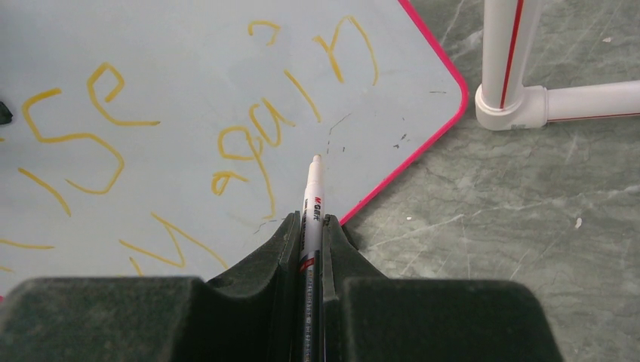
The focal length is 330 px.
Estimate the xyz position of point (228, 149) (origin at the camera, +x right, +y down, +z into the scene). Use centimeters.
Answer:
(-8.1, -2.5, 27.3)

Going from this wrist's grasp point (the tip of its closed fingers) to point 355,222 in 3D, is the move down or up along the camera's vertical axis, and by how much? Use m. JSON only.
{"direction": "down", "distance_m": 0.023}

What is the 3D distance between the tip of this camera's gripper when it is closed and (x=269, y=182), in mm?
133

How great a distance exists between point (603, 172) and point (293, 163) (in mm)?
243

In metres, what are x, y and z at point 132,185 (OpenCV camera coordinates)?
(-0.163, 0.005, 0.273)

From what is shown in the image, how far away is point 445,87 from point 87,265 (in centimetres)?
33.9

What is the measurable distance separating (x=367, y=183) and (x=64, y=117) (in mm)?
256

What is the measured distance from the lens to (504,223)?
0.271 metres

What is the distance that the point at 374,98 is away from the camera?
0.896 feet

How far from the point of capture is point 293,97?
0.891 feet

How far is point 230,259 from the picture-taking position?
0.279 metres

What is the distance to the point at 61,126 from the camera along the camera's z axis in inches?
10.48

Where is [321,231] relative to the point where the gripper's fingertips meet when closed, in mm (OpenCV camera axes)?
(4, 0, -34)

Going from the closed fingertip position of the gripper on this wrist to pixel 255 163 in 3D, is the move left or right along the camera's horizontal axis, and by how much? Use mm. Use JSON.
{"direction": "left", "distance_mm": 53}

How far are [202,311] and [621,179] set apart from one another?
31.7 centimetres

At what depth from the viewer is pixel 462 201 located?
11.32 inches

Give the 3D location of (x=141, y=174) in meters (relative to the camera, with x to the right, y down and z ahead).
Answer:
(-0.155, -0.004, 0.273)

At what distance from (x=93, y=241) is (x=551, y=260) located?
374mm

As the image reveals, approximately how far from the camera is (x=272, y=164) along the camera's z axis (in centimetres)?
27.4

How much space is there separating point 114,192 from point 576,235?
1.224 feet

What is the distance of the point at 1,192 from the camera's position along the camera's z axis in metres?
0.271

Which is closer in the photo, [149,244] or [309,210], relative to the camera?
[309,210]

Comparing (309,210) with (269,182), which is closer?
(309,210)

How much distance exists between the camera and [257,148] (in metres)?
0.273
